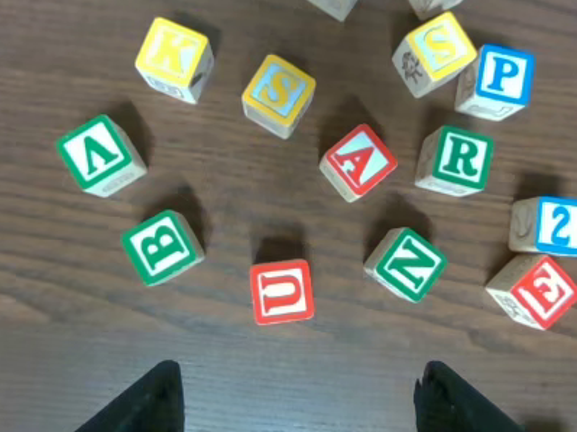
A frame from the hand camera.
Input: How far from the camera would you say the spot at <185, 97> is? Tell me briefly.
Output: Around 0.266m.
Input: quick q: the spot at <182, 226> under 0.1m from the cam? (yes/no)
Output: no
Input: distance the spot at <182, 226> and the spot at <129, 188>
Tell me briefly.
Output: Around 0.052m, point to point.
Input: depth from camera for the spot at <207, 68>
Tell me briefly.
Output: It's about 0.269m away.
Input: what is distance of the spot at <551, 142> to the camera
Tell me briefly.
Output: 0.284m, roughly.
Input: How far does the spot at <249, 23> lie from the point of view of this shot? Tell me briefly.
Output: It's 0.282m away.
